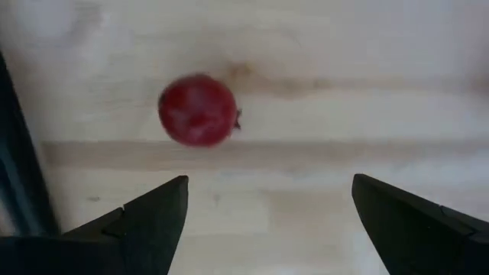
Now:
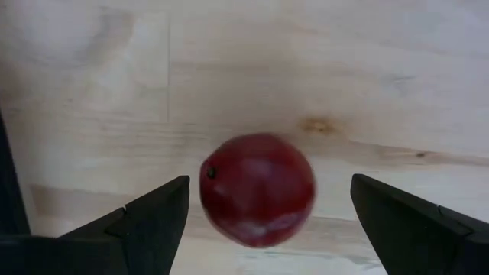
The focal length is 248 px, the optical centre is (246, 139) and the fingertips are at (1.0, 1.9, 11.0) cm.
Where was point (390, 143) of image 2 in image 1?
[290, 76]
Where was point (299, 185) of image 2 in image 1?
[222, 104]
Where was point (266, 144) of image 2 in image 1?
[199, 80]
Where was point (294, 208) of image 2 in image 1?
[218, 118]
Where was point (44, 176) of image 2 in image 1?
[53, 132]
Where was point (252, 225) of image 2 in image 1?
[193, 130]
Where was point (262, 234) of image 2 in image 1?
[199, 135]
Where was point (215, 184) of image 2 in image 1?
[167, 108]
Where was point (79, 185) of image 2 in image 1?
[79, 136]
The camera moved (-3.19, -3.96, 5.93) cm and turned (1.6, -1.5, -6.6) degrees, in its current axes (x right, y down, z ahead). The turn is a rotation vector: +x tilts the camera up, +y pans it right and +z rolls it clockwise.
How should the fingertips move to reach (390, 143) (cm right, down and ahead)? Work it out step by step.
In image 1: (290, 76)
Lens distortion: small
Without the rotation = (290, 76) rotated by (-1.6, 1.5, 6.6) degrees = (303, 89)
Shift in x = 303 − 390 = -87 px
Pixels from centre = 303 − 246 = 57 px
Depth = (focal length × move right − pixels from centre × move ahead) / shift = (248 × (-3.19) − 57 × 5.93) / (-87) = (-791.12 − 338.01) / (-87) = -1129.13 / (-87) = 13.0 cm
Right of the camera = (x − centre x) × depth / focal length = (390 − 246) × 13.0 / 248 = 7.5 cm
Down from the camera = (y − centre y) × depth / focal length = (143 − 139) × 13.0 / 248 = 0.2 cm
From the fingertips = (right, down, depth) − fingertips = (7.5, 0.2, 13.0) − (1.0, 1.9, 11.0) = (6.5, -1.7, 2.0) cm
If I closed now, would that point be between the fingertips? no
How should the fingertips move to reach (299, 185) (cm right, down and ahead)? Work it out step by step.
In image 1: (222, 104)
Lens distortion: small
Without the rotation = (222, 104) rotated by (-1.6, 1.5, 6.6) degrees = (232, 109)
Shift in y = 109 − 185 = -76 px
Pixels from centre = 109 − 139 = -30 px
Depth = (focal length × move down − pixels from centre × move ahead) / shift = (248 × (-3.96) − (-30) × 5.93) / (-76) = (-982.08 − (-177.9)) / (-76) = -804.18 / (-76) = 10.6 cm
Right of the camera = (x − centre x) × depth / focal length = (299 − 246) × 10.6 / 248 = 2.3 cm
Down from the camera = (y − centre y) × depth / focal length = (185 − 139) × 10.6 / 248 = 2.0 cm
From the fingertips = (right, down, depth) − fingertips = (2.3, 2.0, 10.6) − (1.0, 1.9, 11.0) = (1.3, 0.1, -0.4) cm
If I closed now, would that point be between the fingertips? yes
